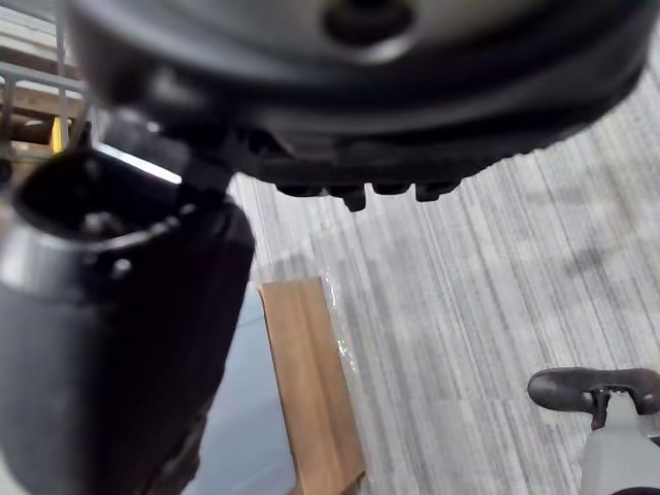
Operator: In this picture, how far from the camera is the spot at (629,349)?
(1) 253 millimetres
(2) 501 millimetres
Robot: 2
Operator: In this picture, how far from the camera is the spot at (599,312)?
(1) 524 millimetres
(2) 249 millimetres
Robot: 1
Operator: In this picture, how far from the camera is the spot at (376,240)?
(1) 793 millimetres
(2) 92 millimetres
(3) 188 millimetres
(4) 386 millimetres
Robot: 1
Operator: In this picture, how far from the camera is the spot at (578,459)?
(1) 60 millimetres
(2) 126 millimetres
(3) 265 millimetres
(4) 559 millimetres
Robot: 4
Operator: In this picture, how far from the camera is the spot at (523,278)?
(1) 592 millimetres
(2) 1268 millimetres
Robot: 1
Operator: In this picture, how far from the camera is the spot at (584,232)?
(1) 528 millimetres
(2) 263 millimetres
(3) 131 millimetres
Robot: 1
